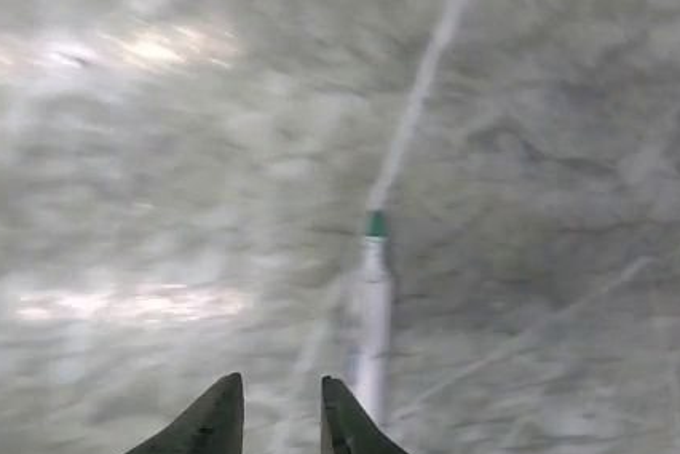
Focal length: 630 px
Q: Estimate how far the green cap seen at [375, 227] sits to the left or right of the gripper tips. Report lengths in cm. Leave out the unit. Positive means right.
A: 2.8
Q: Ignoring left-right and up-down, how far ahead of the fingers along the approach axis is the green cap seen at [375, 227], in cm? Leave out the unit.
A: 6.2
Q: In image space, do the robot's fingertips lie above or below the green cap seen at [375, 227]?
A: below
